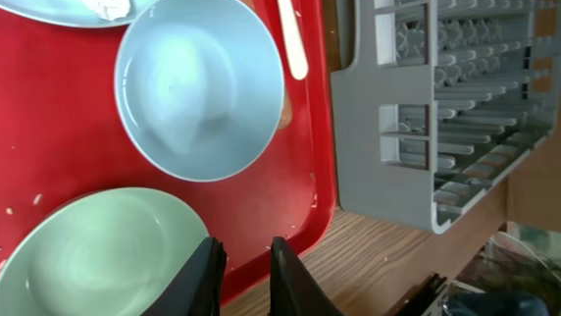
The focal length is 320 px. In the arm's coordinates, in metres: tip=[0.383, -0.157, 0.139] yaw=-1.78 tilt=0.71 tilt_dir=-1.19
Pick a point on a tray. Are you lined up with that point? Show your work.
Tray: pixel (29, 138)
Going straight down, the gripper lands at: (119, 173)
Offset right in the image ≈ -0.049 m
Offset up in the image ≈ 0.025 m
Image right, in the arm's axes = (cos(yaw), sin(yaw)) = (cos(-1.78), sin(-1.78)) = (-0.208, -0.978)
Image up, in the arm's axes = (-sin(yaw), cos(yaw)) = (0.978, -0.208)
Move = offset right × image right + offset up × image up = -0.049 × (-0.208, -0.978) + 0.025 × (0.978, -0.208) = (0.035, 0.043) m
Goal = tip + move = (0.383, -0.157) + (0.035, 0.043) = (0.418, -0.114) m
Length of the move = √(0.035² + 0.043²) = 0.055 m
Lined up (within 0.02 m)? 0.055 ≥ 0.02, so no
